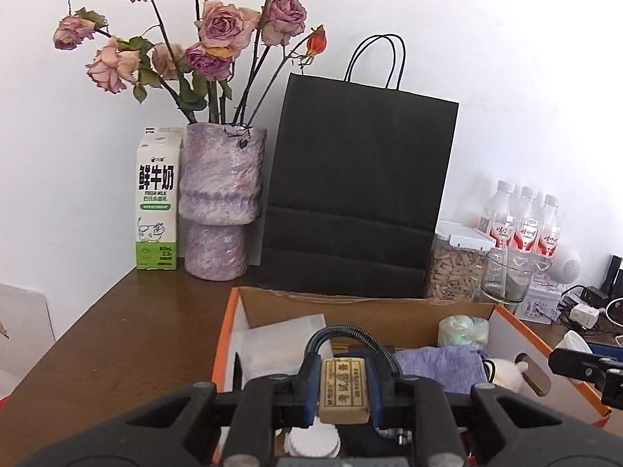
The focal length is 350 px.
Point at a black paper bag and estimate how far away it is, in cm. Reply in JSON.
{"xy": [361, 156], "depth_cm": 48.4}
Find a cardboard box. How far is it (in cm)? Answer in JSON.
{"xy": [398, 322], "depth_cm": 41.0}
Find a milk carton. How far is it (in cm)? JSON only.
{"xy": [159, 149], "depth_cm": 46.1}
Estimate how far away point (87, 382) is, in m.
0.27
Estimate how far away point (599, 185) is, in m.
0.64
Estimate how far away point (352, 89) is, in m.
0.46
